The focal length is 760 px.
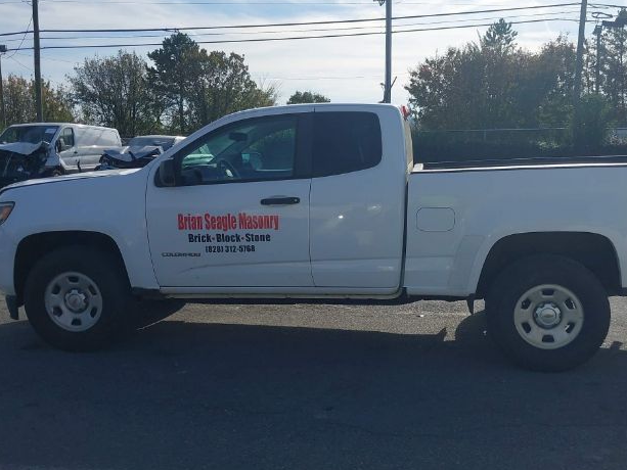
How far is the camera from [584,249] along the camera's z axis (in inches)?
230

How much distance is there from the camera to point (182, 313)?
26.4 feet

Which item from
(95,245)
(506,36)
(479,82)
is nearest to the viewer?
(95,245)

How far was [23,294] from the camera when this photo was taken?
261 inches

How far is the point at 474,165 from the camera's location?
728 centimetres

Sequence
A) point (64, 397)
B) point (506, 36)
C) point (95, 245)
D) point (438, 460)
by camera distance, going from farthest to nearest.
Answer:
1. point (506, 36)
2. point (95, 245)
3. point (64, 397)
4. point (438, 460)

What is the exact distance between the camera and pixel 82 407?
208 inches

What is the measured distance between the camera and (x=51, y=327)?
256 inches

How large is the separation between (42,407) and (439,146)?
89.0 feet

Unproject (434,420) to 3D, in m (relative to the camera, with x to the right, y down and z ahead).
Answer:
(0.78, 1.20, 4.90)

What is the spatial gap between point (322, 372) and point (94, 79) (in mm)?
49024

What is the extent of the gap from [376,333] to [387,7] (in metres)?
22.8

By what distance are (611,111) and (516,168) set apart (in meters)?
27.6

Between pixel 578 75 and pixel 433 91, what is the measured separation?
15767 mm

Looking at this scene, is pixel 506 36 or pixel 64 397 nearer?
pixel 64 397

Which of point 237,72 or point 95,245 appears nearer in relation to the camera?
point 95,245

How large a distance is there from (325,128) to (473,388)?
2348 millimetres

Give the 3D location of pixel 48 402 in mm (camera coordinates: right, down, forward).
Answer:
(-1847, 1167, 5403)

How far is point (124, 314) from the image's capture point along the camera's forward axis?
6385 mm

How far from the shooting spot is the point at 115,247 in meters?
6.50

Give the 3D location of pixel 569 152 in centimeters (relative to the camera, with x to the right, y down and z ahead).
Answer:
(989, -319, 2904)

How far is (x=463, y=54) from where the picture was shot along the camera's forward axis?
145 ft

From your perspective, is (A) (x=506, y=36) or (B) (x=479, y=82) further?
(A) (x=506, y=36)
